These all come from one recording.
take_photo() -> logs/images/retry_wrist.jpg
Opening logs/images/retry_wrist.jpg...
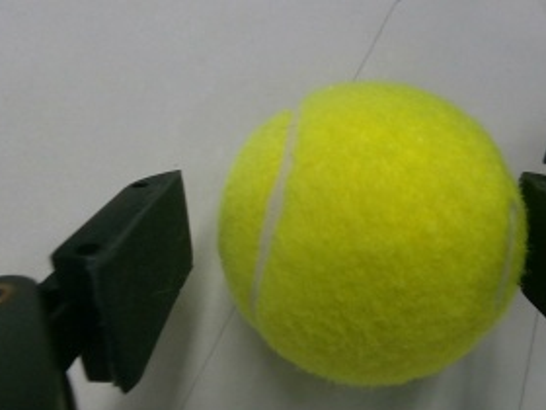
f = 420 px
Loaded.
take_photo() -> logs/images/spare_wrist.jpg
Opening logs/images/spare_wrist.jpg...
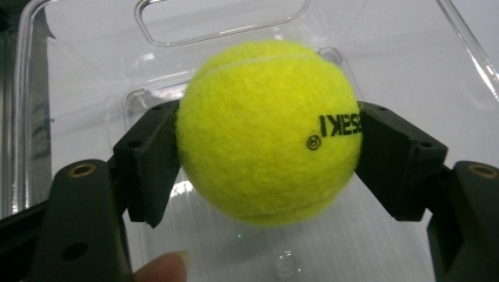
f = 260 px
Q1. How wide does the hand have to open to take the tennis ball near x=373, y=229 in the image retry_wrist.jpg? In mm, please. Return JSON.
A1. {"result_mm": 56}

